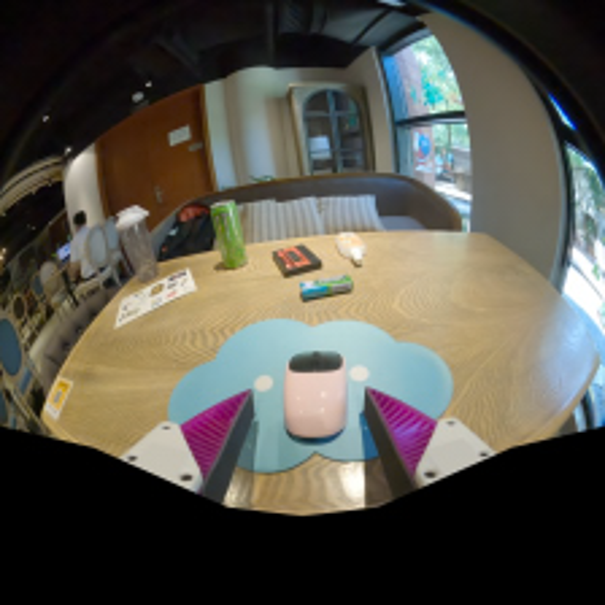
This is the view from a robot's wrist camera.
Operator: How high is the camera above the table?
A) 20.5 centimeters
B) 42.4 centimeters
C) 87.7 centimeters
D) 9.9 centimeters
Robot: A)
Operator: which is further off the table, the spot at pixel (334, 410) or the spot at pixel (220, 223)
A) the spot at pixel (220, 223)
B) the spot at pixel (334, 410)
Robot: A)
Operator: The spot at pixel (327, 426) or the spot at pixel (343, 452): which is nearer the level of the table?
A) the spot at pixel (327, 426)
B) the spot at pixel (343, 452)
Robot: B)
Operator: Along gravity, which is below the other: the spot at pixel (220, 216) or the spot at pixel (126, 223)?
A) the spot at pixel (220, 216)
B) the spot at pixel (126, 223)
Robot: A)
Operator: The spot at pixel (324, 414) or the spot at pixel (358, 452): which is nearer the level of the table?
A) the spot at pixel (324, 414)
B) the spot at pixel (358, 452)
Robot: B)
